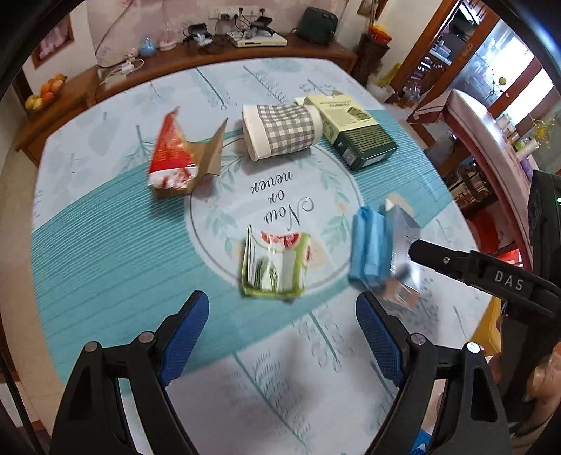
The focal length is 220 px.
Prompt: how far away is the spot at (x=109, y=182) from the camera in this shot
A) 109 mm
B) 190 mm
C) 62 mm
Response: B

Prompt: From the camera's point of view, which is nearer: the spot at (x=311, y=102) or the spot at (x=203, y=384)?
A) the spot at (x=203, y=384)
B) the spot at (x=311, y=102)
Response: A

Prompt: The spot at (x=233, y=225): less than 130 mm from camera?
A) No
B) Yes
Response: A

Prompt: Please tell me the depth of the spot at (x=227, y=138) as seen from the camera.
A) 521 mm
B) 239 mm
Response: B

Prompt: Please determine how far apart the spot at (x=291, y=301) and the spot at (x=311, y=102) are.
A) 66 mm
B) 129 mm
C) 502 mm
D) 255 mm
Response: D

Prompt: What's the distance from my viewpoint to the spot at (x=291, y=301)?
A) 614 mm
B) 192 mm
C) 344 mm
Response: B

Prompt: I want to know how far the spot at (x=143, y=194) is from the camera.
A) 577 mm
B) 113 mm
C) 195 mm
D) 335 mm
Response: C

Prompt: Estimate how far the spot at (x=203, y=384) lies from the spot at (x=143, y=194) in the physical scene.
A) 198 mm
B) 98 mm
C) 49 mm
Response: A

